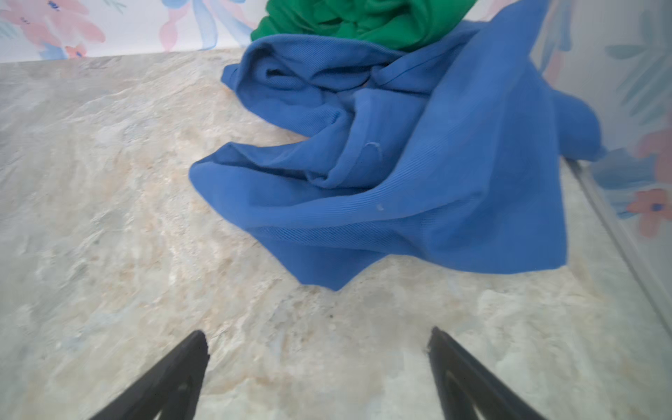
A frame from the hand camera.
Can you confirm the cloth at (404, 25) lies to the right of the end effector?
Yes.
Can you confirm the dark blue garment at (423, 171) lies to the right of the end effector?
Yes.
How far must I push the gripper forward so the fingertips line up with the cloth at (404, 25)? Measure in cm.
Approximately 20.6 cm.
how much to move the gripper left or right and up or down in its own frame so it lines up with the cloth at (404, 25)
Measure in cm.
Right 8.1 cm; up 13.2 cm.
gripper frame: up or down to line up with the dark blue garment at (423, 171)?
Up.
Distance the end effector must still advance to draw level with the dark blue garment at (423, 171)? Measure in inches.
Approximately 3.1 in.
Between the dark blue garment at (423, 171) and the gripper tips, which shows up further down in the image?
The gripper tips.
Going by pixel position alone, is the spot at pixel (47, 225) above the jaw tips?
Yes.
